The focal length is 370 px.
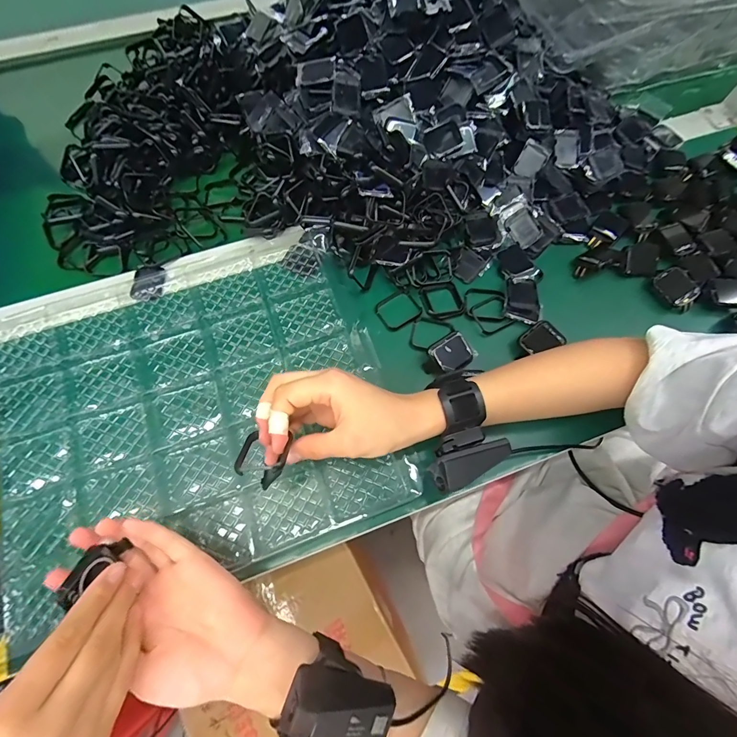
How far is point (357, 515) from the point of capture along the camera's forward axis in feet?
1.074

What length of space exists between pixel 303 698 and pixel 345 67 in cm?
57.1

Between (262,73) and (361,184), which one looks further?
(262,73)

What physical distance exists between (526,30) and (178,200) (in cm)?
45.9

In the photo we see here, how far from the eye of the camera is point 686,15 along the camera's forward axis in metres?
0.445

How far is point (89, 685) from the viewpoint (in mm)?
209

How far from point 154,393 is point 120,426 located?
4.2 centimetres

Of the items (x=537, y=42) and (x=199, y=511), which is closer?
(x=199, y=511)

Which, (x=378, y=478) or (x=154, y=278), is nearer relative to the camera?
(x=378, y=478)

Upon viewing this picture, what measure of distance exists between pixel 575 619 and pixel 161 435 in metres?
0.371

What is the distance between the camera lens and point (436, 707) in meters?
0.278

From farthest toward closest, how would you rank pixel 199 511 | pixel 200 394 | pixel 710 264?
pixel 710 264
pixel 200 394
pixel 199 511

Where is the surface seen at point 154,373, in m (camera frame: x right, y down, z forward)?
(-0.215, 0.005, 0.371)

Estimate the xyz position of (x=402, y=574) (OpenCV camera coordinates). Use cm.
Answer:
(8.5, 51.9, 93.0)

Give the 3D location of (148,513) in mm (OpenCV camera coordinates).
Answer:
(-197, 129, 330)

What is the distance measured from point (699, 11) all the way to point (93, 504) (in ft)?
2.794

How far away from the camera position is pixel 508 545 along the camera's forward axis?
46.9 cm

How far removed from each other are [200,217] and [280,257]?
0.116 metres

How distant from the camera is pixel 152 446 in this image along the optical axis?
1.142 ft

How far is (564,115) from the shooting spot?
45.4 centimetres

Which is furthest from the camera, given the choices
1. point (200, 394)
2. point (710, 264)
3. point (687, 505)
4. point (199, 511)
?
point (710, 264)

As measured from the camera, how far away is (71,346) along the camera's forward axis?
37.4 centimetres

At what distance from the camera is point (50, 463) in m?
0.340
